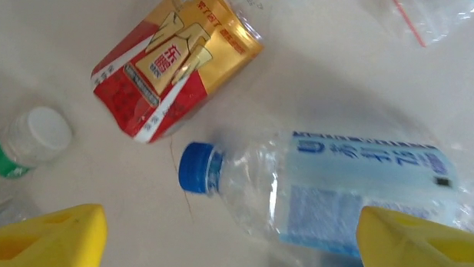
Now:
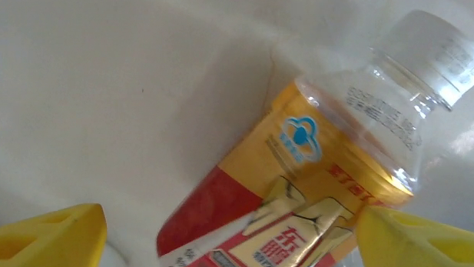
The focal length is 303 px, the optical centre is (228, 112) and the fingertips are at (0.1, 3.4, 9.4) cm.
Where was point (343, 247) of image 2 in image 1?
[207, 70]
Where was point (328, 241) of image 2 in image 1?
[194, 56]
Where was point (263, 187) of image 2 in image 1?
[161, 19]
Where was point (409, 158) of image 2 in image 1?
[248, 8]
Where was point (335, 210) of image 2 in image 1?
[199, 32]
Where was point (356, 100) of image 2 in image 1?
out of view
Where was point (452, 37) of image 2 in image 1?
out of view
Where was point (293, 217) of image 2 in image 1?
[175, 37]
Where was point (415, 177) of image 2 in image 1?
[252, 23]
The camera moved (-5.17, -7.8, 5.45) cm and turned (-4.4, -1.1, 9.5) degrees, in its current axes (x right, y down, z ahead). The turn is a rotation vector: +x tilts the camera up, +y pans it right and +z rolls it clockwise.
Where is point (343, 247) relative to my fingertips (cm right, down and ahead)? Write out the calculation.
In image 1: (207, 70)
Lens distortion: small
Corrected for the turn = (207, 70) rotated by (4.4, 1.1, -9.5) degrees = (204, 50)
Parallax in y = 50 − 247 = -197 px
Pixels from centre = 50 − 112 = -62 px
Depth = (focal length × move down − pixels from centre × move ahead) ÷ parallax = (303 × (-7.8) − (-62) × 5.45) ÷ (-197) = (-2363.4 − (-337.9)) ÷ (-197) = -2025.5 ÷ (-197) = 10.3 cm
Right of the camera = (x − centre x) × depth ÷ focal length = (343 − 228) × 10.3 ÷ 303 = 3.9 cm
Down from the camera = (y − centre y) × depth ÷ focal length = (247 − 112) × 10.3 ÷ 303 = 4.6 cm
From the fingertips = (right, down, depth) − fingertips = (3.9, 4.6, 10.3) − (0.1, 3.4, 9.4) = (3.8, 1.2, 0.9) cm
Between the fingers? maybe
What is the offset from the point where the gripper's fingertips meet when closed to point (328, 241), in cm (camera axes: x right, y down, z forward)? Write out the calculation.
In image 1: (194, 56)
Lens distortion: small
Corrected for the turn = (194, 56) rotated by (4.4, 1.1, -9.5) degrees = (189, 38)
Parallax in y = 38 − 241 = -203 px
Pixels from centre = 38 − 112 = -74 px
Depth = (focal length × move down − pixels from centre × move ahead) ÷ parallax = (303 × (-7.8) − (-74) × 5.45) ÷ (-203) = (-2363.4 − (-403.3)) ÷ (-203) = -1960.1 ÷ (-203) = 9.7 cm
Right of the camera = (x − centre x) × depth ÷ focal length = (328 − 228) × 9.7 ÷ 303 = 3.2 cm
Down from the camera = (y − centre y) × depth ÷ focal length = (241 − 112) × 9.7 ÷ 303 = 4.1 cm
From the fingertips = (right, down, depth) − fingertips = (3.2, 4.1, 9.7) − (0.1, 3.4, 9.4) = (3.1, 0.7, 0.3) cm
Between the fingers? maybe
